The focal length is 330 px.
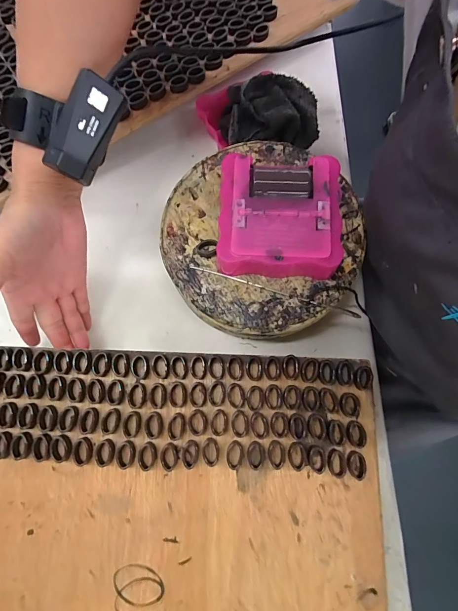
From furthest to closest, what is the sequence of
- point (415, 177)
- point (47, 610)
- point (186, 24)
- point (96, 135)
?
1. point (186, 24)
2. point (47, 610)
3. point (96, 135)
4. point (415, 177)

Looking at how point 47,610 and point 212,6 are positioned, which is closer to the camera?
point 47,610

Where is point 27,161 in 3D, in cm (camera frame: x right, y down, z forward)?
(-15.1, -10.8, 24.3)

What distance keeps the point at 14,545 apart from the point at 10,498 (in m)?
0.035

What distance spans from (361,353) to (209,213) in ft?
0.698

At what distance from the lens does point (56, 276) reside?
0.288 meters

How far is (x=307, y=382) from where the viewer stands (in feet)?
0.971

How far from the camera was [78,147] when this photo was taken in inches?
8.58

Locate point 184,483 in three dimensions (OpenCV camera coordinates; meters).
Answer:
(-0.037, 0.150, 0.274)

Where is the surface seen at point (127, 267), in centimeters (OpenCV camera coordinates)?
(-11.2, -4.2, 35.9)

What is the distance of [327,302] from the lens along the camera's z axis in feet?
0.986

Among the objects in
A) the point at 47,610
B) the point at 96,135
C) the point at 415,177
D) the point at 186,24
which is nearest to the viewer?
the point at 415,177

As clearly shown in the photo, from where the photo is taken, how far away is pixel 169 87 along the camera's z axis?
372mm

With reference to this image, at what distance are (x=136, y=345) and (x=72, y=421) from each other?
0.091 metres

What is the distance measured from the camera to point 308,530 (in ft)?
0.885

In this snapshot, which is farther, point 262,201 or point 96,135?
point 262,201

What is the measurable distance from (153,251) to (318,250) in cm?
18.2

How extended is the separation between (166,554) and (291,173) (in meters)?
0.337

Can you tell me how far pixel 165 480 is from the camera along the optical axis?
27.6 cm

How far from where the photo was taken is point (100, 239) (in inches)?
14.75

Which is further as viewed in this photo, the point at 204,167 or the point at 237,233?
the point at 204,167

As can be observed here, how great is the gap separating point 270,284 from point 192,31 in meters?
0.328

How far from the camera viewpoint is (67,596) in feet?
0.827
